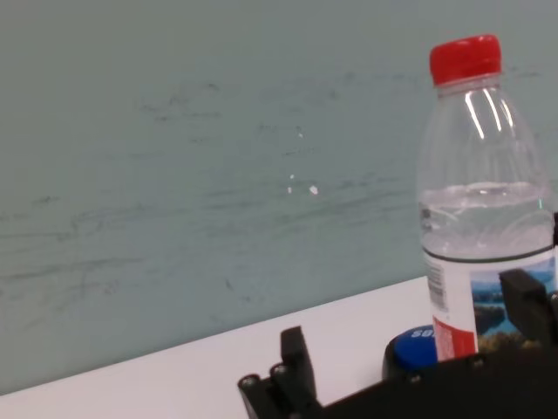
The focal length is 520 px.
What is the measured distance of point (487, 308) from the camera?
0.250m

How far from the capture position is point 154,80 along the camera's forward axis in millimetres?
476

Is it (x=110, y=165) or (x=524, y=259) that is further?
(x=110, y=165)

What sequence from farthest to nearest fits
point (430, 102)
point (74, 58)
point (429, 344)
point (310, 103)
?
point (430, 102) → point (310, 103) → point (74, 58) → point (429, 344)

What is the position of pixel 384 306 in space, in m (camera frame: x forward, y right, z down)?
(0.537, 0.102, 0.090)

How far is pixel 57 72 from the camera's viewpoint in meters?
0.448

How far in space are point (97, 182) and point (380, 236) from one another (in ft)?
0.981

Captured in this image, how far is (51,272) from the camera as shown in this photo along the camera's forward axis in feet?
1.548

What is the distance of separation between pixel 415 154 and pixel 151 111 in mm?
285

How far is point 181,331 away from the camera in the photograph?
521 millimetres

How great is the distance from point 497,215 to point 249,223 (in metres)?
0.312

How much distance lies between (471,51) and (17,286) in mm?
412

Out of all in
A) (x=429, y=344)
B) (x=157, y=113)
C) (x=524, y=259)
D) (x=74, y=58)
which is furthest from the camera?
(x=157, y=113)

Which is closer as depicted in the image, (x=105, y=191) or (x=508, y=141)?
(x=508, y=141)

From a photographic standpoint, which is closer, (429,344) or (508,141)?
(508,141)

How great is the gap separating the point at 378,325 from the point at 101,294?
261mm

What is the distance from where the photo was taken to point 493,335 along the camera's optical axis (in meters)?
0.251

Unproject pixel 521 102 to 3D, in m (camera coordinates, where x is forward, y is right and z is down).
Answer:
(0.617, 0.276, -0.136)

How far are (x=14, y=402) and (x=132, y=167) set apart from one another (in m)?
0.226

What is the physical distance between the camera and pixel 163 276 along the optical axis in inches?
19.91

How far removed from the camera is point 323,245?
55.8 centimetres

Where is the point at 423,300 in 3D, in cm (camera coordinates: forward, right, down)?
(53.8, 14.1, 8.3)

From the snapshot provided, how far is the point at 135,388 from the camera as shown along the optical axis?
1.463 ft
